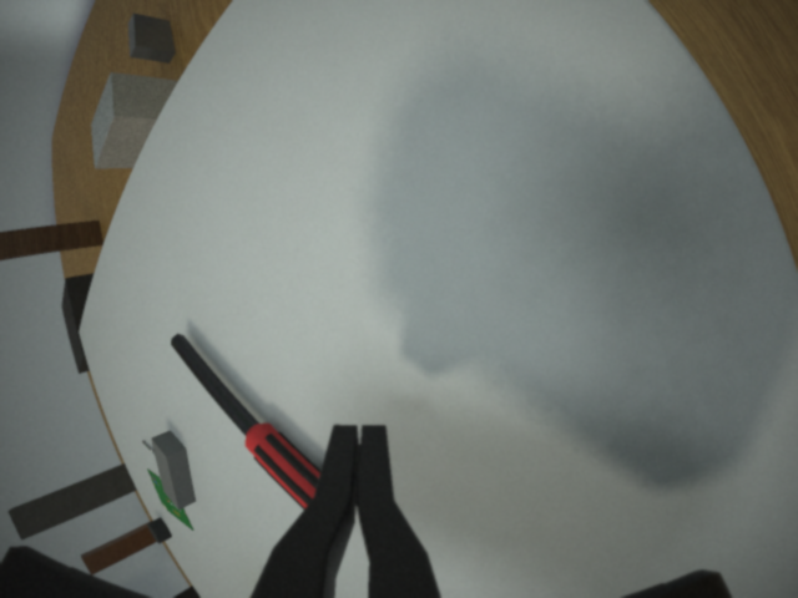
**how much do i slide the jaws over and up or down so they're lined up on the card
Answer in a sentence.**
For a straight-on approach to the card, shift the end effector 24.3 centimeters left and 26.7 centimeters down.

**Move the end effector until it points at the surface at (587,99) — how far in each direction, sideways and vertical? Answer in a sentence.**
Along its own axes, the gripper should go toward the surface at (587,99) by 6.0 centimeters right and 9.2 centimeters up.

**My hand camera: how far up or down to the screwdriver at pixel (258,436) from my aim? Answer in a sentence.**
In the wrist camera image, the vertical offset of the screwdriver at pixel (258,436) from the gripper's pointing line is 4.6 centimeters down.

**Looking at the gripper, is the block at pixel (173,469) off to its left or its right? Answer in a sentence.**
In this image, the block at pixel (173,469) sits on the gripper's left.

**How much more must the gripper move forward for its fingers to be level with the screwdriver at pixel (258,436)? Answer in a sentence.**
The along-axis distance from the fingertips to the screwdriver at pixel (258,436) works out to 4.3 centimeters.

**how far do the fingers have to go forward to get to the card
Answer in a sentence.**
The remaining forward travel before the fingers are even with the card is 13.1 centimeters.

